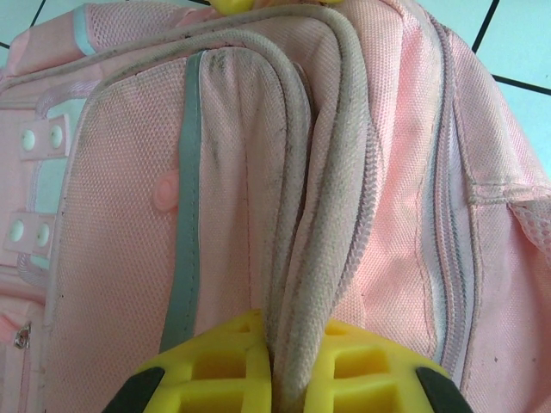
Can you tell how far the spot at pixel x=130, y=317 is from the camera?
4.7 in
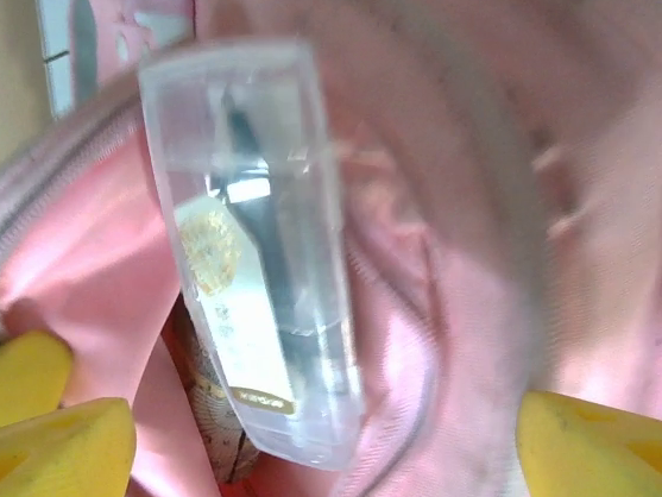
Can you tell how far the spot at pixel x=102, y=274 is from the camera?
5.6 in
